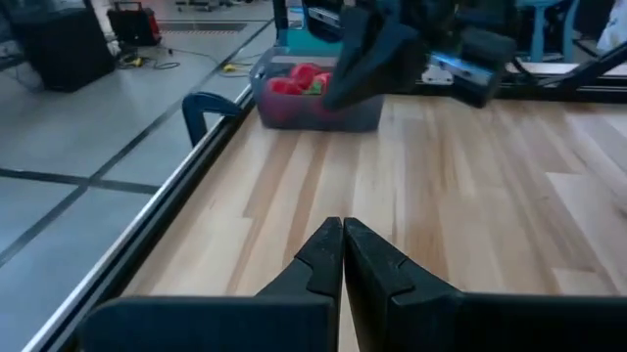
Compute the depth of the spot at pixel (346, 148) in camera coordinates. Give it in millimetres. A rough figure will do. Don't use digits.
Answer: four hundred thirty millimetres
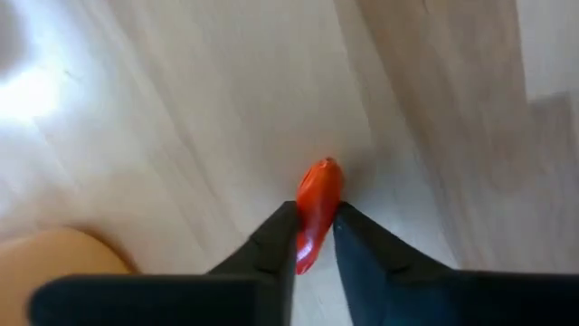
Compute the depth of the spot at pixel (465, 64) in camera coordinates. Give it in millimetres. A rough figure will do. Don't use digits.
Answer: eighty-three millimetres
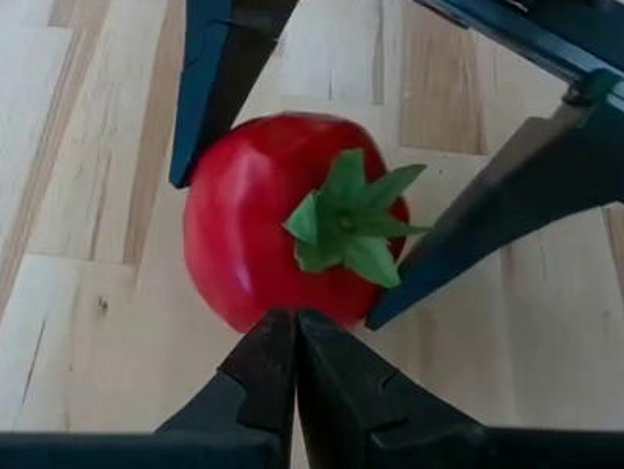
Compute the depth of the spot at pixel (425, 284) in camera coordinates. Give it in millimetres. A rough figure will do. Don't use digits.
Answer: one hundred thirty-six millimetres
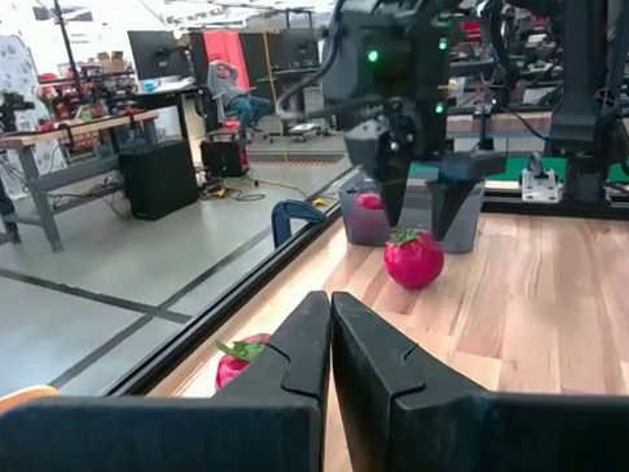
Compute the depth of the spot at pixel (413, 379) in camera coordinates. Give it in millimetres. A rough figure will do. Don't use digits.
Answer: sixty-two millimetres
